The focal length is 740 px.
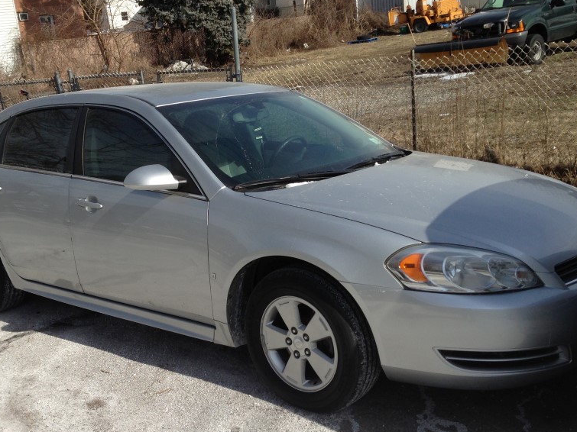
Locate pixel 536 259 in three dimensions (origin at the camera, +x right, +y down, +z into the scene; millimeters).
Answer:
(1115, 194, 3359)

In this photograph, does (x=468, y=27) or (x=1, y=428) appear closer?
(x=1, y=428)

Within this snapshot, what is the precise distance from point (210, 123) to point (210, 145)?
22 cm

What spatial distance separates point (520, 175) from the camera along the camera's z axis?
4.41 m

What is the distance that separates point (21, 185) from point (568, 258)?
3428 mm

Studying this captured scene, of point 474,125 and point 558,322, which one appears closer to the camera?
point 558,322

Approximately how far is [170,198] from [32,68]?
2392cm

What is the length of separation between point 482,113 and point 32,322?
7.77 meters

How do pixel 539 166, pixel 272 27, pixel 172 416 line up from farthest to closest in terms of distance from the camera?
pixel 272 27
pixel 539 166
pixel 172 416

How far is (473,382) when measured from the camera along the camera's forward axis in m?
3.29

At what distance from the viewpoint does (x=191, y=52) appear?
97.6 ft

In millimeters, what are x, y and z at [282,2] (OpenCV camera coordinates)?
(-428, -14541, 50351)

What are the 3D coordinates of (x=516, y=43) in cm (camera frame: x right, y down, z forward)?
(470, -358, 1549)

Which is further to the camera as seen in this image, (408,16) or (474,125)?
(408,16)

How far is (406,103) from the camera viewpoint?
41.9 ft

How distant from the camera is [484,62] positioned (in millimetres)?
15579

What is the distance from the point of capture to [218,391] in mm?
4080

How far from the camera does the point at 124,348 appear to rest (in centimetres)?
475

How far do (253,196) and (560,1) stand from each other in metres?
15.0

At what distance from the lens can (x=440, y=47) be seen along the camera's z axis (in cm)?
1682

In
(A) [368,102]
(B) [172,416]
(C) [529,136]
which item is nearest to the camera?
(B) [172,416]

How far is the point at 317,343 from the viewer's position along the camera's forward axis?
3634 millimetres

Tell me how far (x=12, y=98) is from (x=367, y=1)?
30.7 meters
